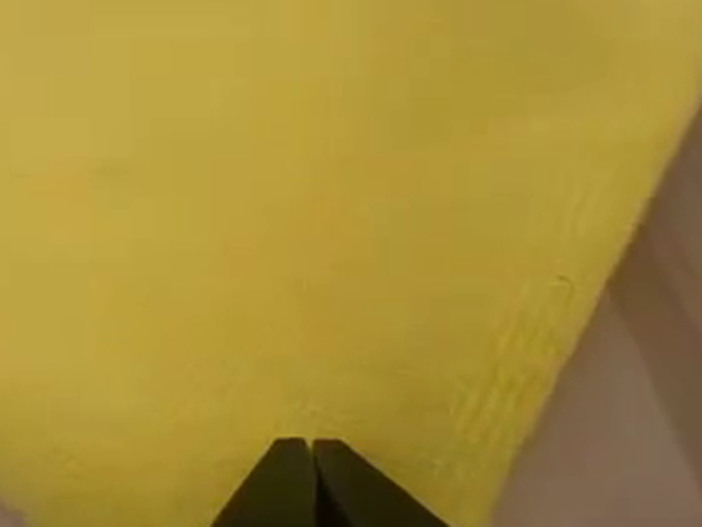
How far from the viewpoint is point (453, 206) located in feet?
0.469

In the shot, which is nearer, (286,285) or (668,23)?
(286,285)

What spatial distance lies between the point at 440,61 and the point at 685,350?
66 mm

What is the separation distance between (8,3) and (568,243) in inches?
4.74

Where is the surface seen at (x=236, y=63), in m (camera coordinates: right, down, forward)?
(-0.023, -0.038, 0.159)

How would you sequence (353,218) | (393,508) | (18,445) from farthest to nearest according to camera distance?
(353,218) > (18,445) > (393,508)

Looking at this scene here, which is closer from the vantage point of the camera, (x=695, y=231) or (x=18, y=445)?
(x=18, y=445)

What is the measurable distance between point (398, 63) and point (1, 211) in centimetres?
7.8

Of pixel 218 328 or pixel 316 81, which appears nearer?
pixel 218 328

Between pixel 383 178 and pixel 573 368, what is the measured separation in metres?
0.045

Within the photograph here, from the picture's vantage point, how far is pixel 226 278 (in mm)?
139

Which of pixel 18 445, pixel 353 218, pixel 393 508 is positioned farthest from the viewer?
pixel 353 218

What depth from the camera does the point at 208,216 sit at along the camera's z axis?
14.4cm

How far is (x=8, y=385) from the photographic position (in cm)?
12.7

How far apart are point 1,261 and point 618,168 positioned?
10.8 centimetres

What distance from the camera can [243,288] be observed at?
13.8cm

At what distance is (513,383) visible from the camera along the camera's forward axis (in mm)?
129

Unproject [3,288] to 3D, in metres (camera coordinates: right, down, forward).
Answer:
(-0.061, 0.004, 0.136)

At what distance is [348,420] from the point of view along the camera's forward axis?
0.127 metres

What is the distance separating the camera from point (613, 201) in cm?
14.2

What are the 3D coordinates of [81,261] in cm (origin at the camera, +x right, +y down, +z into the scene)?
(-4.8, -0.1, 13.9)

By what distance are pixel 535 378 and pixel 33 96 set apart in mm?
107

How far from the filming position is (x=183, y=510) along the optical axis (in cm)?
12.0
